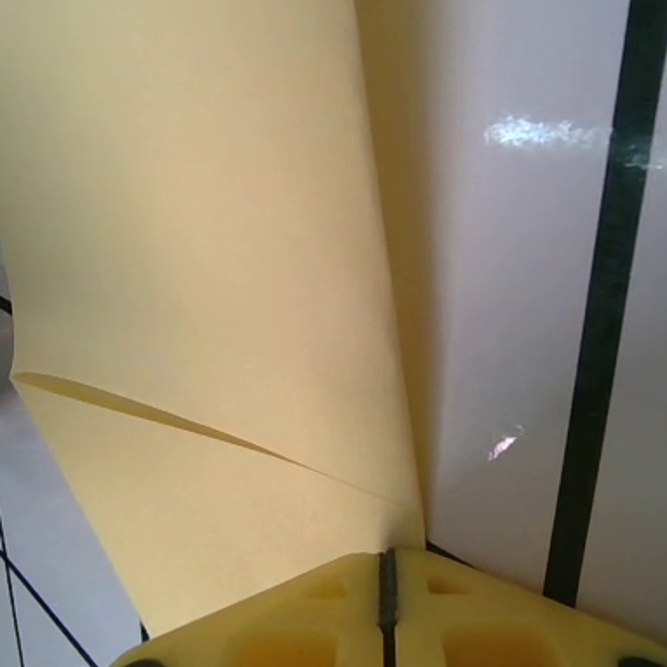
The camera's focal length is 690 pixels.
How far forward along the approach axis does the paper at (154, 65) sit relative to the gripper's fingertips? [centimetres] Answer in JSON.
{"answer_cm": 4.8}
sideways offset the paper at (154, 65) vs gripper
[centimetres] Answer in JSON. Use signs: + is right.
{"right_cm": -3.7}
